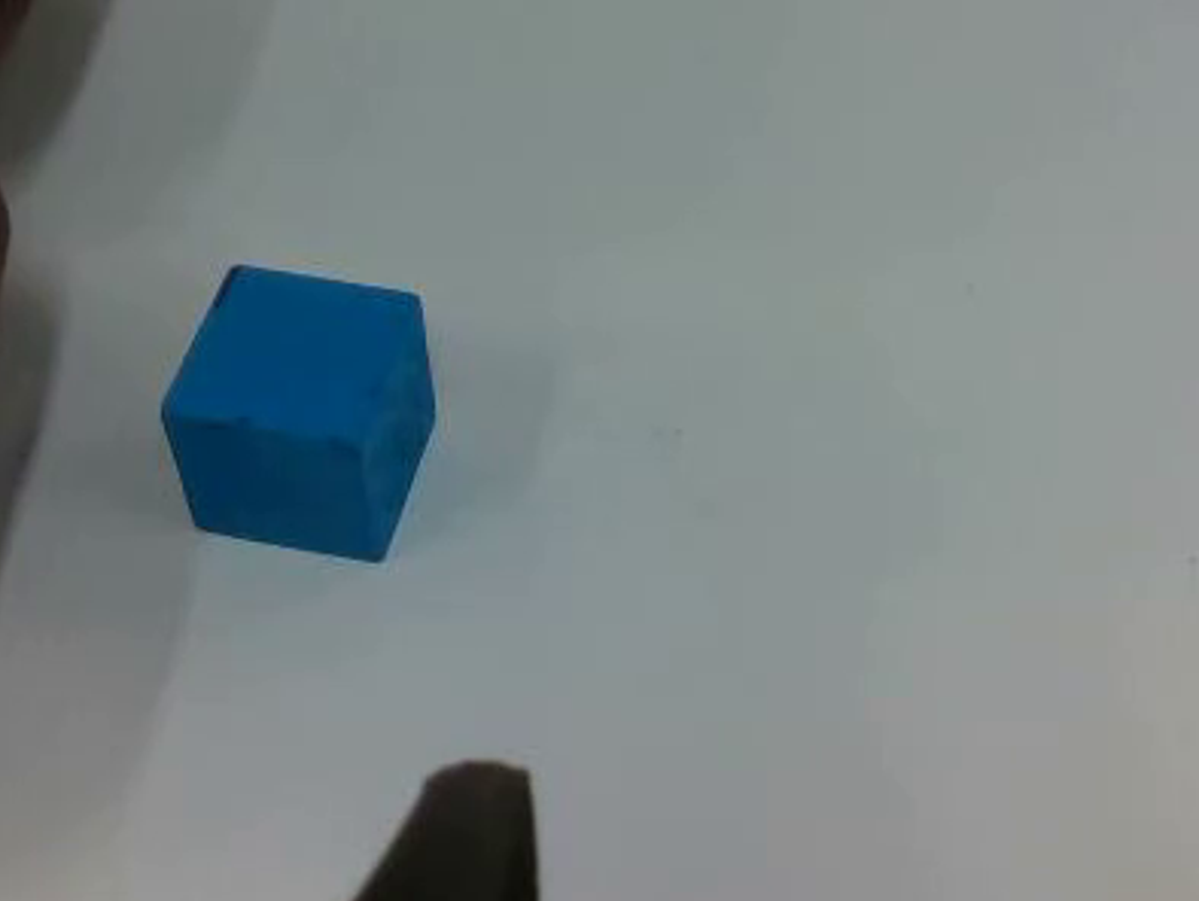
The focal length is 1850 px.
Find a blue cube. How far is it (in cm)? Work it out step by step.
Pixel: (299, 409)
Edges: (274, 544), (323, 280)
Span in the image = √((323 - 274)² + (544 - 280)²) = 269 px
Physical span ≈ 6.8 cm
Depth = focal length × physical span / span in the image = 1850 × 6.8 / 269 = 46.8 cm
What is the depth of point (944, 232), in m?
0.540
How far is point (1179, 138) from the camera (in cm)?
56.4
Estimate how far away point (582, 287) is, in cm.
52.7
